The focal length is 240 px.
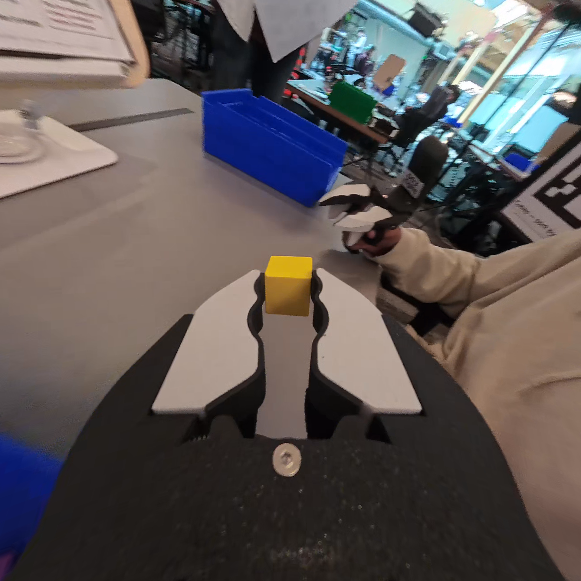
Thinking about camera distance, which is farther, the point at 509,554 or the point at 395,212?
the point at 395,212

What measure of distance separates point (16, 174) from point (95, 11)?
216 mm

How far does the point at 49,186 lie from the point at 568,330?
666 millimetres

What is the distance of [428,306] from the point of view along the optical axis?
1.880 feet

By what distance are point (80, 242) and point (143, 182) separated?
0.161m

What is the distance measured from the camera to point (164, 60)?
318.5 cm

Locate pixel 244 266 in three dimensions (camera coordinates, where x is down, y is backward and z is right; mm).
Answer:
(-35, -354, -66)

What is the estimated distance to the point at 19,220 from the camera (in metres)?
0.271

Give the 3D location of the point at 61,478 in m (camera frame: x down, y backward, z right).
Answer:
(0.038, -0.050, -0.047)

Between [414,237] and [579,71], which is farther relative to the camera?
[579,71]

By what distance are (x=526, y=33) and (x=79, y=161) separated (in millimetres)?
6975

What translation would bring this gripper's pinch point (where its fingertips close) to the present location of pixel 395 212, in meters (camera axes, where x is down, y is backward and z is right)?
(-0.106, -0.221, 0.158)

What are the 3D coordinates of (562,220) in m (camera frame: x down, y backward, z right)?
(-0.166, -0.575, 0.640)

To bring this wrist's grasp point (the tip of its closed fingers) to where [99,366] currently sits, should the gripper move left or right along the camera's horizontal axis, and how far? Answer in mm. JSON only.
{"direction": "left", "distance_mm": 164}

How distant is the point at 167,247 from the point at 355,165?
357.0cm

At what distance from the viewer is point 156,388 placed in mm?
67

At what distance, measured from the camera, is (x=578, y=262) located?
0.325m

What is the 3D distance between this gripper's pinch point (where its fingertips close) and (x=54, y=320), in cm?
23.0

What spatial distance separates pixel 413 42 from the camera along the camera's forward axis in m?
4.040

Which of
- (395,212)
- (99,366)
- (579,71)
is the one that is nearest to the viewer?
(99,366)

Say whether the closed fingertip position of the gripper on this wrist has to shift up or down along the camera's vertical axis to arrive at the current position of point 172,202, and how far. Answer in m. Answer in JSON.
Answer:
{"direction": "up", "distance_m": 0.128}

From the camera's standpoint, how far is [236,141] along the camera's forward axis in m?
0.489

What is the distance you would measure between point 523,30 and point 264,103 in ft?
21.515

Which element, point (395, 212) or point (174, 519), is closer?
point (174, 519)

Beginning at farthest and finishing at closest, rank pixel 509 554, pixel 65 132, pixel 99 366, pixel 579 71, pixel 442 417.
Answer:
pixel 579 71 > pixel 65 132 > pixel 99 366 > pixel 442 417 > pixel 509 554

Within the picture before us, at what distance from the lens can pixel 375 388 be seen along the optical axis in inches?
2.63

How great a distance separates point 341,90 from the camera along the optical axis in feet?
4.883
